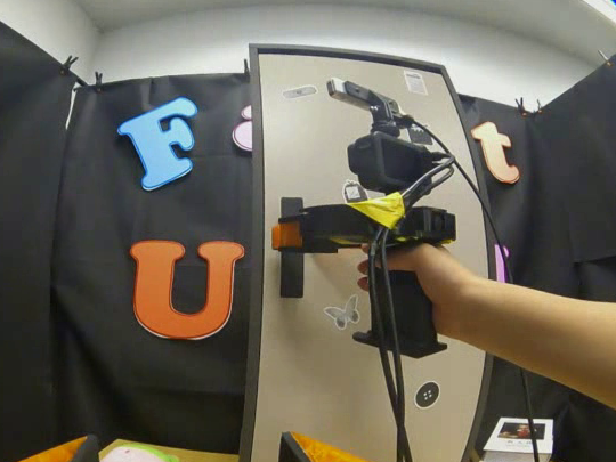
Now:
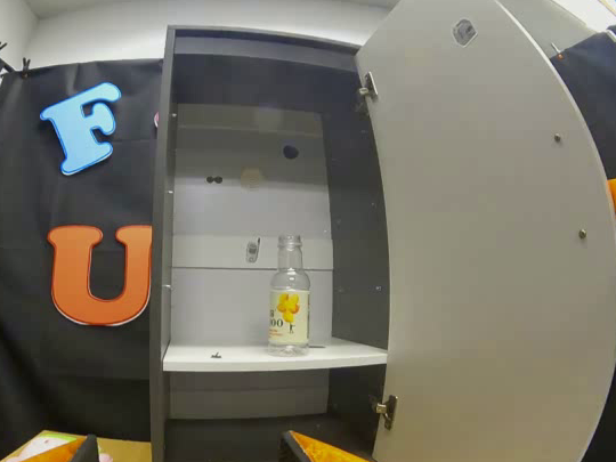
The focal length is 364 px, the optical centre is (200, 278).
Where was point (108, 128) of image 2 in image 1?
[187, 144]
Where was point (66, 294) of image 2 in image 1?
[148, 308]
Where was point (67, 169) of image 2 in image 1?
[148, 184]
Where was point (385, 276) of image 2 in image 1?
hidden
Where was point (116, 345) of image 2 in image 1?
[200, 358]
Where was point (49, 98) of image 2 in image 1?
[125, 113]
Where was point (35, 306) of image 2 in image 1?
[117, 319]
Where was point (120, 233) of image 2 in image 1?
[202, 248]
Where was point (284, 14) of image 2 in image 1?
[346, 25]
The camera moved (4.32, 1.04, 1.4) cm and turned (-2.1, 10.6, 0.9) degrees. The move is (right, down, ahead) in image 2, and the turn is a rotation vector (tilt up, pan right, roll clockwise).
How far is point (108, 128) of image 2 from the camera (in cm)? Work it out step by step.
In image 1: (187, 144)
Lens distortion: too large to triangulate
Depth by eye ~ 97.3 cm
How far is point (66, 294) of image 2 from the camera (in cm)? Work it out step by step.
In image 1: (148, 308)
Lens distortion: too large to triangulate
Depth by eye ~ 89.5 cm
